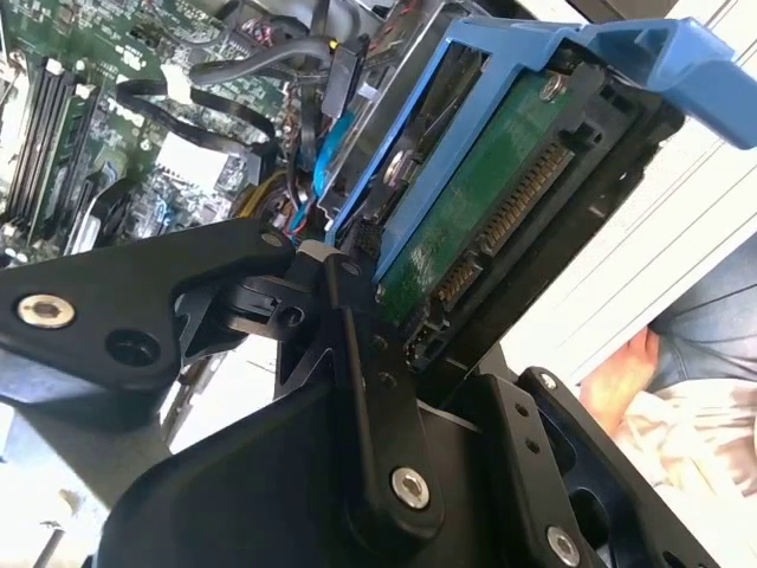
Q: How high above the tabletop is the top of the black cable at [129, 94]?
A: 0.174 m
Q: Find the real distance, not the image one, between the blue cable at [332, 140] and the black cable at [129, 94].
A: 0.103 m
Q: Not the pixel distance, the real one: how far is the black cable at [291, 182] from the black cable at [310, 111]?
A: 0.060 m
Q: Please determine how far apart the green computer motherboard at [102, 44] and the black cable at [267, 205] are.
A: 0.159 m
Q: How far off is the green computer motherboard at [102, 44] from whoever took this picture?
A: 0.315 m
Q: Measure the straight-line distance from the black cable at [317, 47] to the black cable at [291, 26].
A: 0.190 m
